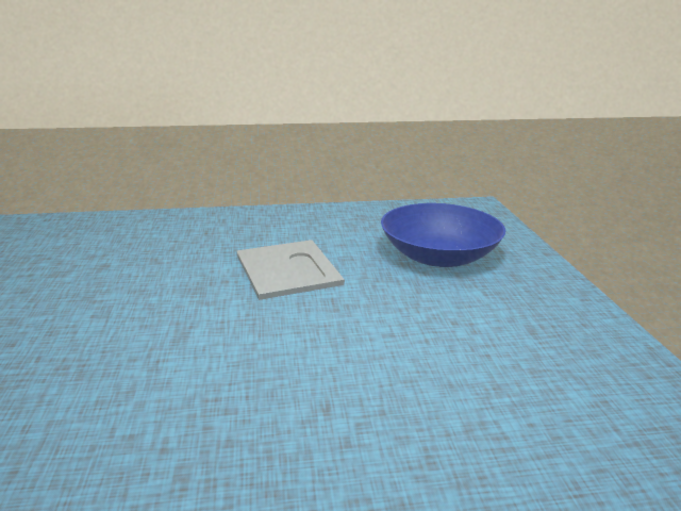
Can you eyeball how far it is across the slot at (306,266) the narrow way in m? 0.03
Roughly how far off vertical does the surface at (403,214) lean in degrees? 29
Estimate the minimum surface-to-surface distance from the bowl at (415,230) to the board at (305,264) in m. 0.08
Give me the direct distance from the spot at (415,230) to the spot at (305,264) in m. 0.18
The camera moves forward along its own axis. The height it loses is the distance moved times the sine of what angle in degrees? 26
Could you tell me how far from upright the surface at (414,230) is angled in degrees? 49
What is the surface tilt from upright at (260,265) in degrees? 90
